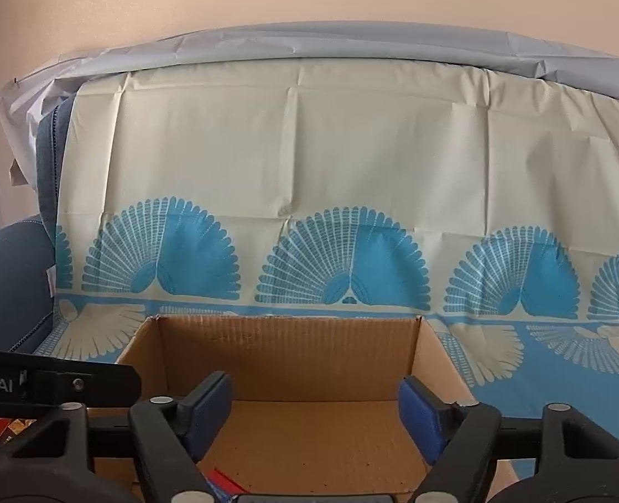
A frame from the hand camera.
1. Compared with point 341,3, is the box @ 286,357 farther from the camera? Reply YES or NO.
NO
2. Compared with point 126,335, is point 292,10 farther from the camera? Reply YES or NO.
YES
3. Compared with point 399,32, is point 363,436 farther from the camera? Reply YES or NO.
NO
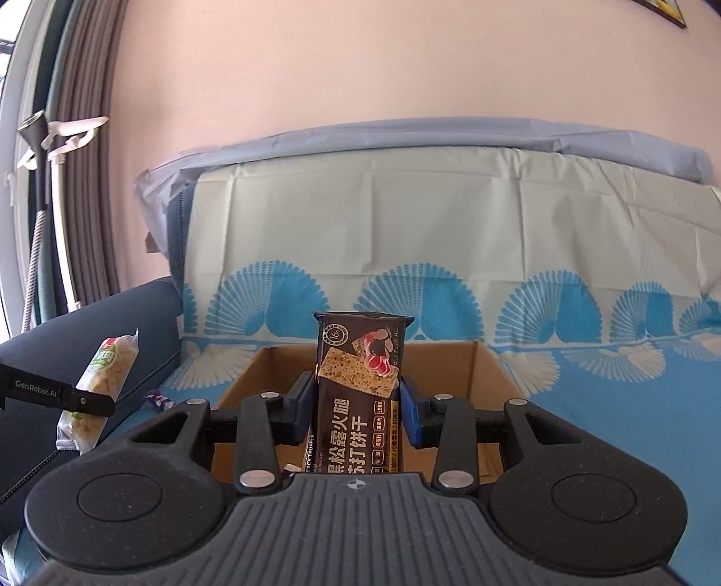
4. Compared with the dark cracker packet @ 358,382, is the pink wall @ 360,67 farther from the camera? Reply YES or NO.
YES
